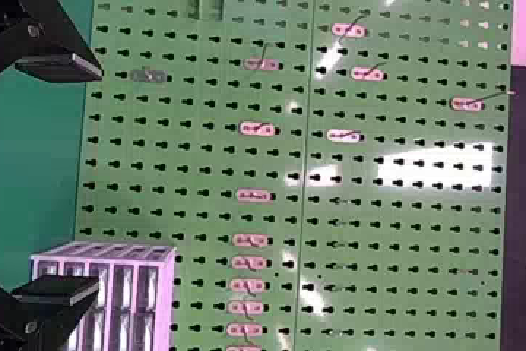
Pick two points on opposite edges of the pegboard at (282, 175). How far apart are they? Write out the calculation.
Actual size ≈ 96.5 cm
Edge pixels: (81, 175), (503, 175)
Size in pixels = 503 − 81 = 422 px
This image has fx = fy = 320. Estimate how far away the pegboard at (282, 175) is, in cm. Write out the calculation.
Distance from the camera = focal length × actual size / size in pixels = 320 × 96.5 / 422 = 73.2 cm
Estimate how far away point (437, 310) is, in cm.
72.1
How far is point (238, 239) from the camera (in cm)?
69.4
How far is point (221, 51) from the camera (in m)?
0.702
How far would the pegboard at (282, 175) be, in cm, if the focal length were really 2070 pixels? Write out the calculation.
Distance from the camera = focal length × actual size / size in pixels = 2070 × 96.5 / 422 = 473.4 cm
